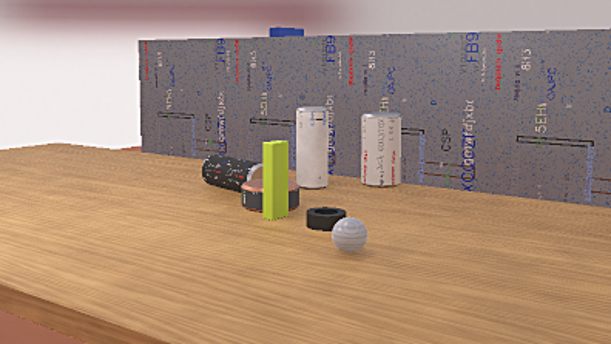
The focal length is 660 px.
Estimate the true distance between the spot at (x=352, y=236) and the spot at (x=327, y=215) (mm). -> 119
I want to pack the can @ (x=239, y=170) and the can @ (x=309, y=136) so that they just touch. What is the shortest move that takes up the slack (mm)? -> 62
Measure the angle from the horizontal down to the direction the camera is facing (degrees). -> 10
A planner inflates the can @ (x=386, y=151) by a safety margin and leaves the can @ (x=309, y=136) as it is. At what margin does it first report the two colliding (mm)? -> 60
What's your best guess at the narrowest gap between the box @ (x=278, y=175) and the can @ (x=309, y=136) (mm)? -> 175
